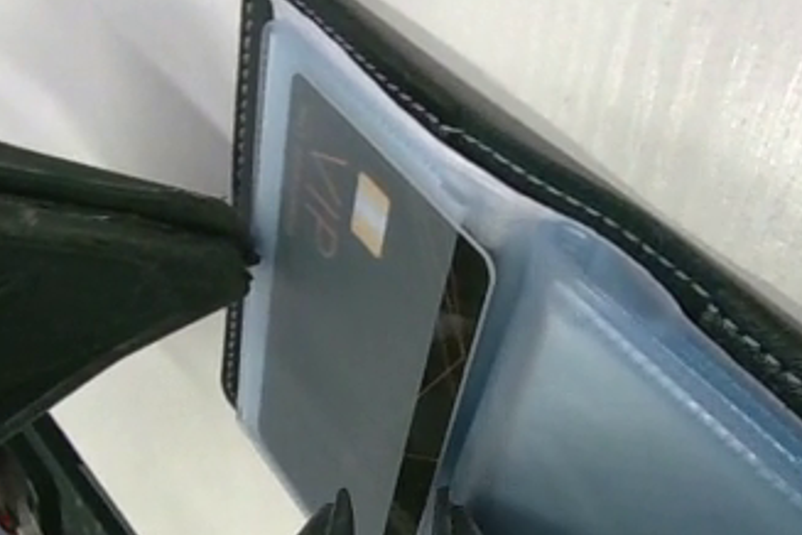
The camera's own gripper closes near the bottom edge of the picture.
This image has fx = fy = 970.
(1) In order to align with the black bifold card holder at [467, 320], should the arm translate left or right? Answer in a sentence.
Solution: With respect to the fingers, the black bifold card holder at [467, 320] is located on the right.
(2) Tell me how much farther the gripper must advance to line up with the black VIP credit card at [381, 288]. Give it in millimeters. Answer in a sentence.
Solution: The forward offset of the black VIP credit card at [381, 288] from the gripper's fingertips along the approach axis is 26 mm.
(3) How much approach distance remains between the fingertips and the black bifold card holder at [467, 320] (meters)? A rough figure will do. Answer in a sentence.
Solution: Projected onto the approach axis, the distance from the fingertips to the black bifold card holder at [467, 320] comes to 0.01 m.
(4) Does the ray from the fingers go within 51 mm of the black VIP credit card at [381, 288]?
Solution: Yes
